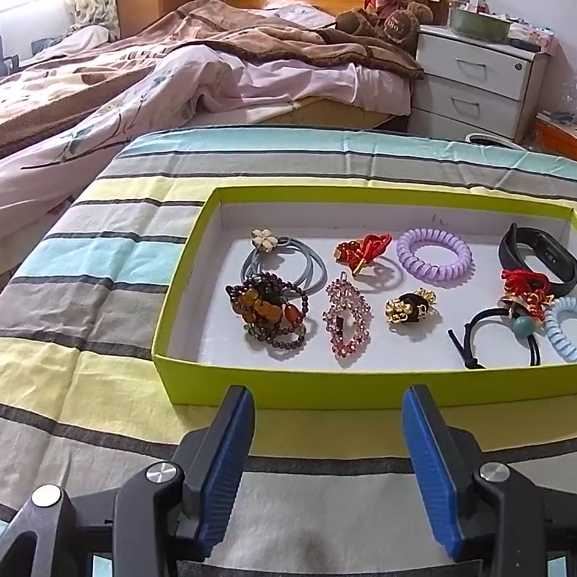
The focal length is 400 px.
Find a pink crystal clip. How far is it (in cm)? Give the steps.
Position in the image: (347, 316)
Edge pixels: (324, 320), (370, 310)
Size in pixels = √((370 − 324)² + (320 − 310)²) = 47 px
True size ≈ 2.7 cm
Depth = focal length × true size ÷ size in pixels = 400 × 2.7 ÷ 47 = 23.0 cm
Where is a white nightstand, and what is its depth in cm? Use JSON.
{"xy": [479, 80], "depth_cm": 110.7}
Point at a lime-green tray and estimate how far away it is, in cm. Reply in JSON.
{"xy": [389, 389], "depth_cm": 16.7}
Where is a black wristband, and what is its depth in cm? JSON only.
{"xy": [565, 264], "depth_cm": 25.4}
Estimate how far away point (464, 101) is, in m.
1.184
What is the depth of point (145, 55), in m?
1.192
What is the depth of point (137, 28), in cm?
190.3
